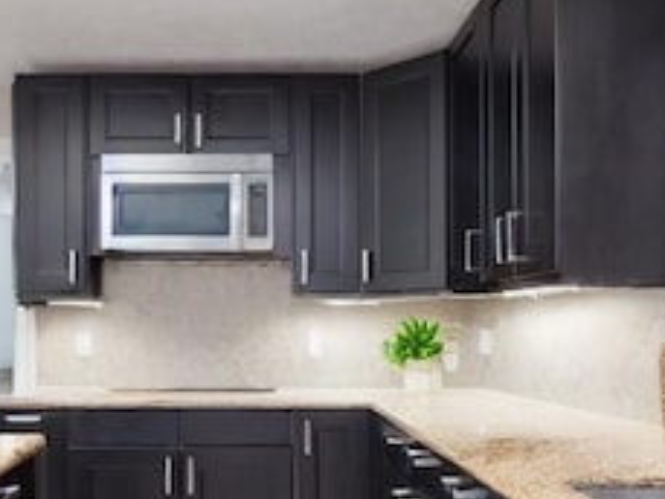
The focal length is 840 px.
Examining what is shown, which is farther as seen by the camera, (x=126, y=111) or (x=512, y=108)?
(x=126, y=111)

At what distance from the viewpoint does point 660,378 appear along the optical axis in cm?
230

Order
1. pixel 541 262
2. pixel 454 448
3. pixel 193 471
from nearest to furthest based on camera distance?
1. pixel 454 448
2. pixel 541 262
3. pixel 193 471

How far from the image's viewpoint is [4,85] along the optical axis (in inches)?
154

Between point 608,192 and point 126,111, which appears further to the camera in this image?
point 126,111

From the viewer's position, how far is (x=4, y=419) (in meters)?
3.21

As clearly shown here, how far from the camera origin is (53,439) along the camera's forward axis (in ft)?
10.5

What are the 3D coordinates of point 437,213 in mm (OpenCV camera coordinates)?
(400, -132, 3451)

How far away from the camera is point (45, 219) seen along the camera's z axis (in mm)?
3551

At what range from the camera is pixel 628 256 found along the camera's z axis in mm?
2256

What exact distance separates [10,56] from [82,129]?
0.42 metres

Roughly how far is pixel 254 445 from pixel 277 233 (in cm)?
93

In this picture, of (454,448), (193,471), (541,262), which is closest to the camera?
(454,448)

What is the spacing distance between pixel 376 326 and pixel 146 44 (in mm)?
1657

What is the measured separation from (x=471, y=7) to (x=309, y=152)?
36.2 inches

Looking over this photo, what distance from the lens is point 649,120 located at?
2289 millimetres

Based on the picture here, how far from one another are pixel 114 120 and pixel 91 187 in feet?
1.00

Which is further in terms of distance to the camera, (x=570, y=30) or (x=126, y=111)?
(x=126, y=111)

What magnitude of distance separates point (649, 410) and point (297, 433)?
1.38m

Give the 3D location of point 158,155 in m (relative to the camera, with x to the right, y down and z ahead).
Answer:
(-0.76, -0.40, 3.59)

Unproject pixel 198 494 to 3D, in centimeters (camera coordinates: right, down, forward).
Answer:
(-54, 99, 324)

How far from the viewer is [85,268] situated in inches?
141

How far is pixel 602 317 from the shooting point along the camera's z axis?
276 centimetres
